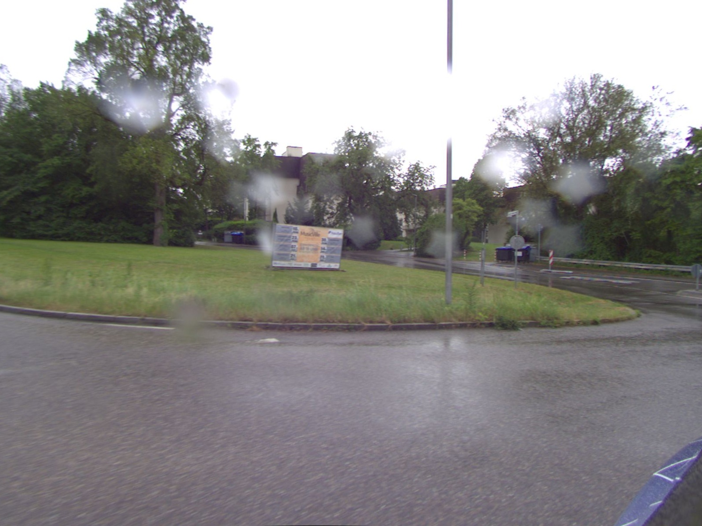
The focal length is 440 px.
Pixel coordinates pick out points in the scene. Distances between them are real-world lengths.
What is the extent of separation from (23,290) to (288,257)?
10.6 meters

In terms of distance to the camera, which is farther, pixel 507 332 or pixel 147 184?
pixel 147 184

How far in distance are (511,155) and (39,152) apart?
43411mm

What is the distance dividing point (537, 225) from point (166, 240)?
33.3 metres

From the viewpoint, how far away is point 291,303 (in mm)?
8632

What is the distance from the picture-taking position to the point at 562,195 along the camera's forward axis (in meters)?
34.8

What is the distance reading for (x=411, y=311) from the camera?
345 inches

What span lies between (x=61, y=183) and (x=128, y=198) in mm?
5902

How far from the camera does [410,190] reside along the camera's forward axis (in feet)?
166

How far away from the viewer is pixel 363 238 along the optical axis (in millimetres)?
50938

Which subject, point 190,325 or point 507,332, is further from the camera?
point 507,332

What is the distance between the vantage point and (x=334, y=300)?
907cm

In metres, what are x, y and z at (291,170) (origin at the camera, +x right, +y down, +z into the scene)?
(-10.20, -15.13, 73.49)

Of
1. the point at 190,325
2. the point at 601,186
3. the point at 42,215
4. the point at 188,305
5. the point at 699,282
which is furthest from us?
the point at 42,215

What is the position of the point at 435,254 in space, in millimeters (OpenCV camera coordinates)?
(8253, -873, 44030)

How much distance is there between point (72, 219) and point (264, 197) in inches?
1633

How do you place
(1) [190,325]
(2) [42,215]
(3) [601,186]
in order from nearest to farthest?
(1) [190,325] < (3) [601,186] < (2) [42,215]

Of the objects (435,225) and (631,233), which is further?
(435,225)

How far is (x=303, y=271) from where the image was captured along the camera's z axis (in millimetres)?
17822

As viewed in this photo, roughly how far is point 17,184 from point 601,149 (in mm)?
47329

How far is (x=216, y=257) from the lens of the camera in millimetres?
22144

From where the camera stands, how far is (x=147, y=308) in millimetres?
7903

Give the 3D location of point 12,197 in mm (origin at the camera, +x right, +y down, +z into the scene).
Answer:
(-30616, -5670, 37173)
